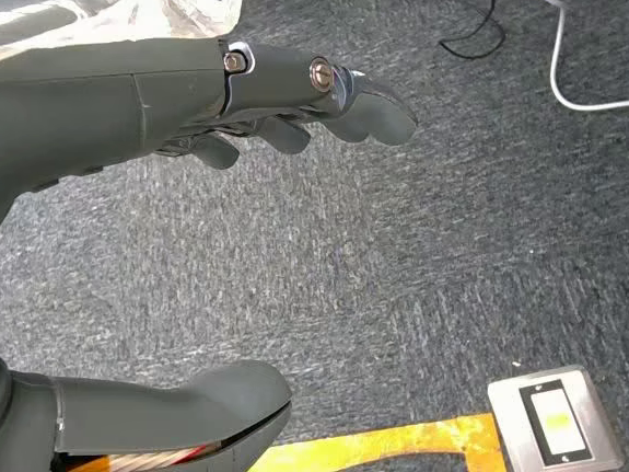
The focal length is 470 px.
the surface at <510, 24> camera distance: 34in
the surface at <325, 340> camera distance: 28in
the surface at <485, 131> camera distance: 31in
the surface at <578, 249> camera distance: 26in
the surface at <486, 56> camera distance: 33in
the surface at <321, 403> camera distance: 27in
